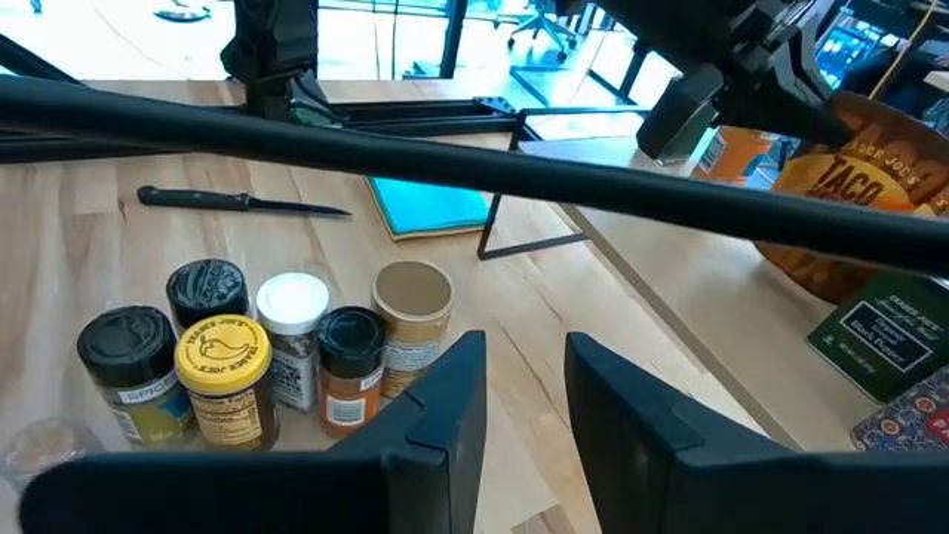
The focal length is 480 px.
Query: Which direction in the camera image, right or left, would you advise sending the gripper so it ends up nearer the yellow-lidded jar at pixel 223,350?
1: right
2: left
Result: 2: left
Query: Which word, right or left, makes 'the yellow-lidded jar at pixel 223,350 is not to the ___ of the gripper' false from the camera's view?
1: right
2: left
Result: 2: left
